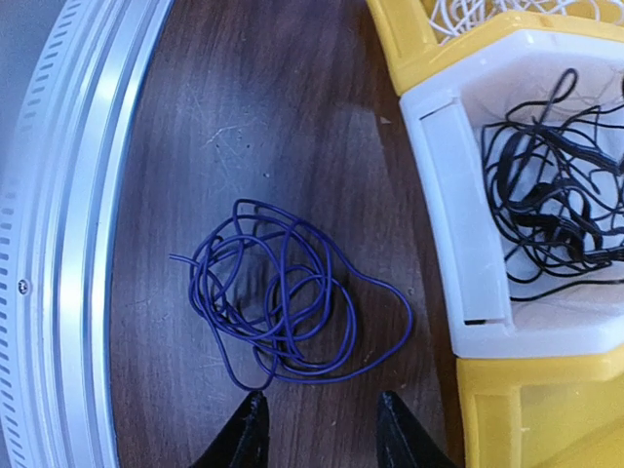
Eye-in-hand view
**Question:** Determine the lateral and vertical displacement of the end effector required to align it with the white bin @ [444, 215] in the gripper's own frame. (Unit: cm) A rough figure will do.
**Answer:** right 5 cm, then up 4 cm

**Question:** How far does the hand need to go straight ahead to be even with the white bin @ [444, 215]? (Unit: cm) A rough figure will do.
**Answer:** approx. 6 cm

